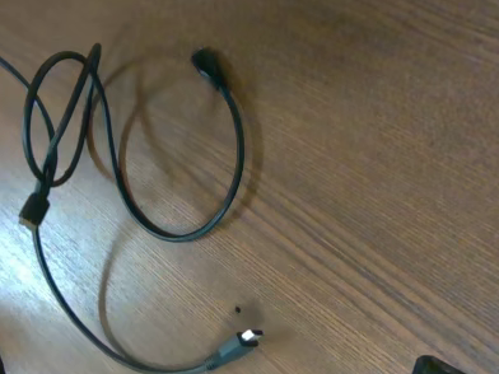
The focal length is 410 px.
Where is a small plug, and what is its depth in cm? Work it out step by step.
Location: (243, 342)
Edges: (208, 361), (263, 334)
Span in pixels = sqrt((263 - 208)**2 + (361 - 334)**2) = 61 px
True span ~ 4.7 cm
Depth = focal length * true span / span in pixels = 410 * 4.7 / 61 = 31.6 cm
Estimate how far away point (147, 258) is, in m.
0.347
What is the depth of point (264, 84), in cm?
31.4
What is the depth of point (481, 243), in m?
0.244
